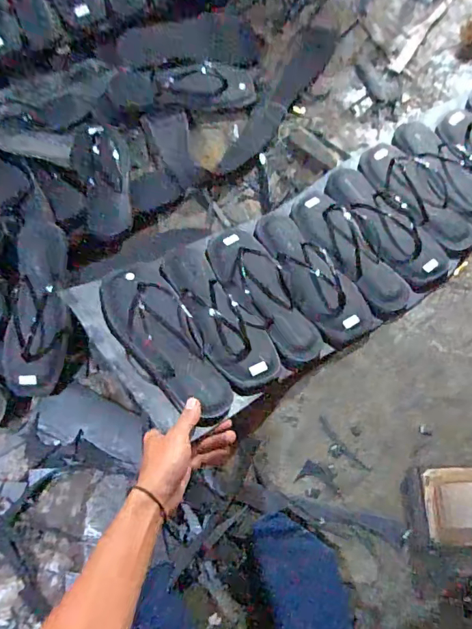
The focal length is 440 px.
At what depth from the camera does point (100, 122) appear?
832mm

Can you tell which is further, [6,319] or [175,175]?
[175,175]

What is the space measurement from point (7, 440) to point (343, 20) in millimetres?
1015

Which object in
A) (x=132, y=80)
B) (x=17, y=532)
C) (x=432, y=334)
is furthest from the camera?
(x=132, y=80)

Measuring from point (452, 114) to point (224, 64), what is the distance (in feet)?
1.447

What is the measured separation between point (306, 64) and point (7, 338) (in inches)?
29.66

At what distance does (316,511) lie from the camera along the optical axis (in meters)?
0.555

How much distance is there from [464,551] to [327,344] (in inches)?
12.17

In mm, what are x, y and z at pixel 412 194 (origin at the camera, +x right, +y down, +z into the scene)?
(294, -196, 726)

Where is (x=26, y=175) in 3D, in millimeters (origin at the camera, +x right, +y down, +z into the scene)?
(-328, -217, 741)

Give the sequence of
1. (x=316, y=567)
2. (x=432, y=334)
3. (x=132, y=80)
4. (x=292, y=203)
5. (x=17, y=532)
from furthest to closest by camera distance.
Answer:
1. (x=132, y=80)
2. (x=292, y=203)
3. (x=432, y=334)
4. (x=17, y=532)
5. (x=316, y=567)

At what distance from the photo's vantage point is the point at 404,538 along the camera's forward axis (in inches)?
20.74

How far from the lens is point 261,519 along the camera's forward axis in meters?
0.556

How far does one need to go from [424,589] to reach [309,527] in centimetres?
15.3

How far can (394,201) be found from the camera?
2.404 feet

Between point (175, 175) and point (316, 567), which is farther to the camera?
point (175, 175)

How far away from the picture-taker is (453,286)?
68.9cm

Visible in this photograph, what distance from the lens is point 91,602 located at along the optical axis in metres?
0.357

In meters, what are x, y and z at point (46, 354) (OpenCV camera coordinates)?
(-0.269, 0.059, 0.649)

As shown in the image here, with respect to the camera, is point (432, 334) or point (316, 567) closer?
point (316, 567)

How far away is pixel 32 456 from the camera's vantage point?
635mm

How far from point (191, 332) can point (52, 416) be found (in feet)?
0.787

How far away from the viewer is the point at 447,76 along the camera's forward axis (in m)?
0.877
